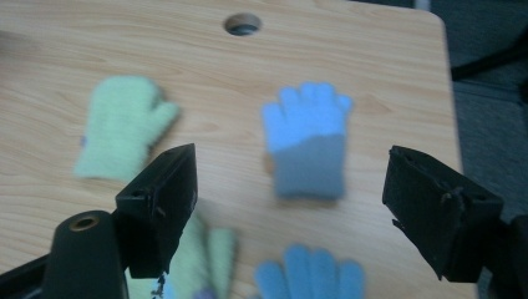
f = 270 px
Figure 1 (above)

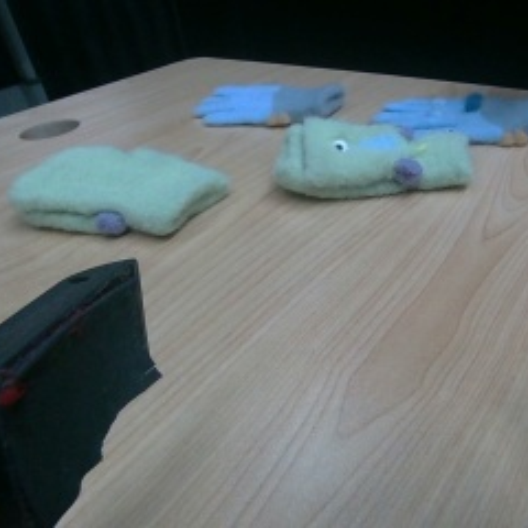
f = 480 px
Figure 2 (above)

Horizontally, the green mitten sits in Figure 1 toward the left.
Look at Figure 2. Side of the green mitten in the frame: right.
